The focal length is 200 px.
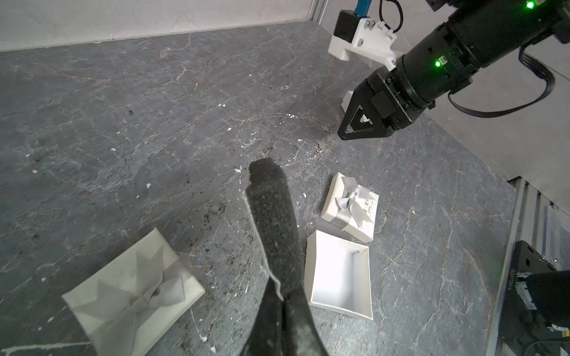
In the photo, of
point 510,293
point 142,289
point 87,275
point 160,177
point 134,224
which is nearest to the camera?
point 142,289

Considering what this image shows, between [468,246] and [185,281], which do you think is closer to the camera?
[185,281]

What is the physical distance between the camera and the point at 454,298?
0.920 ft

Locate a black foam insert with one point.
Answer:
[270,209]

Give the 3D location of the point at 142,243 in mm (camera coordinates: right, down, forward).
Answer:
(-132, 64, 186)

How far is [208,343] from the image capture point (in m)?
0.19

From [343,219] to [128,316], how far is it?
0.24 metres

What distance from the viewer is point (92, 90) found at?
0.30 m

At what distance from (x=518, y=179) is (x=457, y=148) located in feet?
0.56

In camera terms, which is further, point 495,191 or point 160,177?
point 495,191

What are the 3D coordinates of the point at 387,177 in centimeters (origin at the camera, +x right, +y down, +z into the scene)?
(19.2, 1.4, 37.0)

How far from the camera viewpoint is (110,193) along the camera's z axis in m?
0.23

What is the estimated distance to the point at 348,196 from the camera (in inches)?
11.56

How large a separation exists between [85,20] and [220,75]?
234 millimetres

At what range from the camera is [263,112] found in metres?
0.37

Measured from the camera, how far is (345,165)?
0.36 meters

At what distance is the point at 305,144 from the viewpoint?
35.7 centimetres

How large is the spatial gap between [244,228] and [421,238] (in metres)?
0.28
